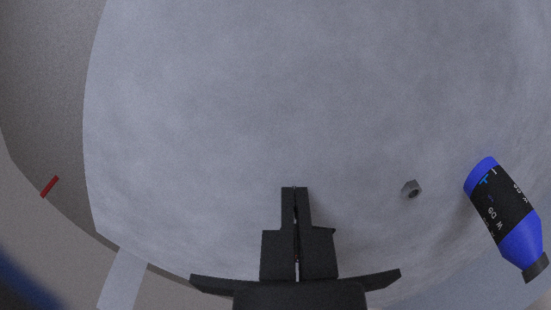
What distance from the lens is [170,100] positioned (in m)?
0.105

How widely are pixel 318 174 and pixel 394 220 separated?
114mm

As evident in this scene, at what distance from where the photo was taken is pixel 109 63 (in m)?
0.087

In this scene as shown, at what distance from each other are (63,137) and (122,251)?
4.505 feet

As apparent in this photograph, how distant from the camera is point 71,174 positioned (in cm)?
146.6

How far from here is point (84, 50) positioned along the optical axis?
29.19 inches

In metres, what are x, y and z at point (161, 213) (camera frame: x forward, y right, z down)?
(0.177, -0.119, 0.061)

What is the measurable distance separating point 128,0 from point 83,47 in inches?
59.25

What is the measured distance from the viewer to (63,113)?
100.3 cm

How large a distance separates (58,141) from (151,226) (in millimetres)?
2395

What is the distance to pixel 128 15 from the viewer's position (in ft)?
0.235

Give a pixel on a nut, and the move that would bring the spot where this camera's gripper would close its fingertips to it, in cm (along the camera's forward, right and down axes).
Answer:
(409,188), offset (-1.4, 9.4, -0.2)

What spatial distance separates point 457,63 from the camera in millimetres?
79

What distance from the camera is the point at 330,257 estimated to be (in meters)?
0.094

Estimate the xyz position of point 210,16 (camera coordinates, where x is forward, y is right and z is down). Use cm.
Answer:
(7.8, -3.2, -6.8)
